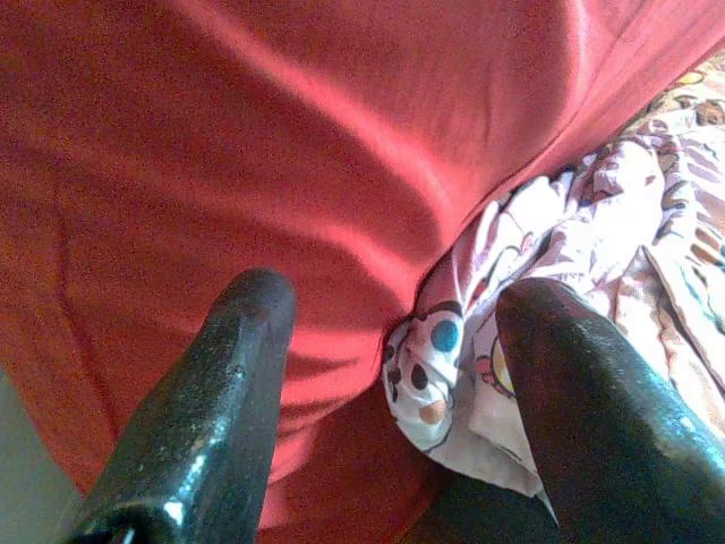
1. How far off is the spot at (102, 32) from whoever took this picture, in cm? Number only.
9
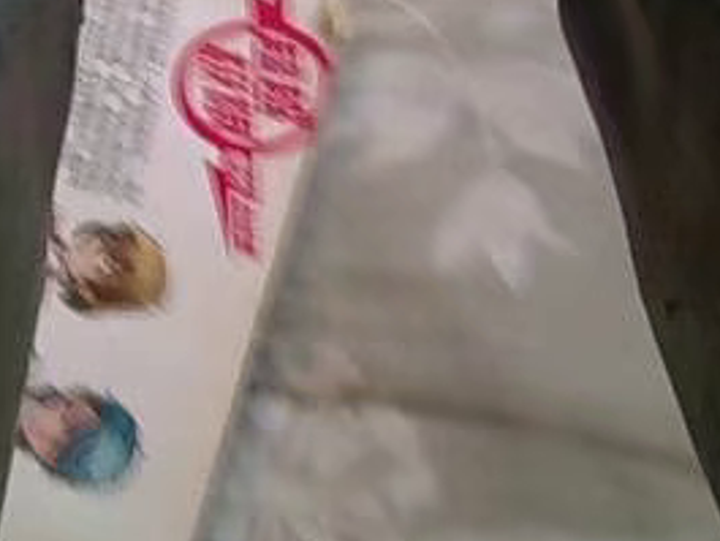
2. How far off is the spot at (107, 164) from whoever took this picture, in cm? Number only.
25
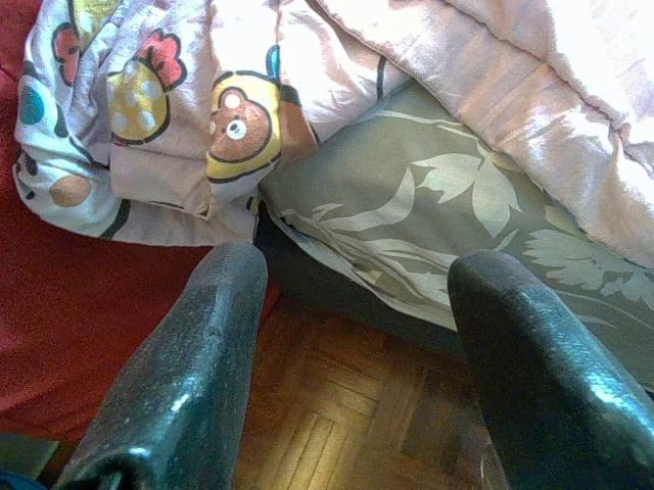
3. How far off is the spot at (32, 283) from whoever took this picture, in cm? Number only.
39
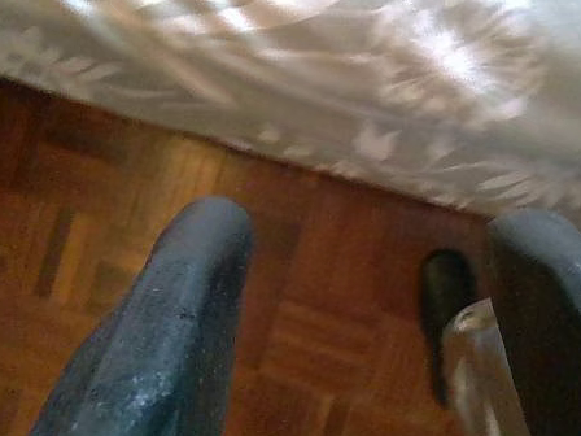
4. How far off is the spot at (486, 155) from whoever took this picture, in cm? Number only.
31
